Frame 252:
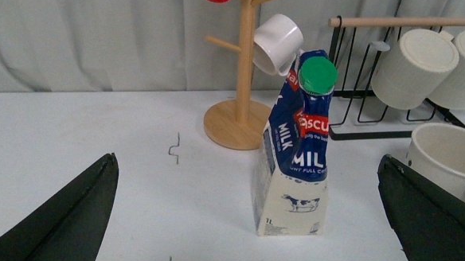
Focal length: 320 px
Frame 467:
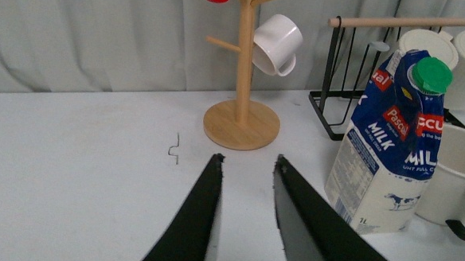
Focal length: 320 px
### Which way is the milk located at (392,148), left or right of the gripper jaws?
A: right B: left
A

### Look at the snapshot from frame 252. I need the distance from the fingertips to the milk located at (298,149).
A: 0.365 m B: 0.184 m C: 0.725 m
B

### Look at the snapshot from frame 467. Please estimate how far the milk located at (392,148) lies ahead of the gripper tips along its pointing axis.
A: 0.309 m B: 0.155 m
B

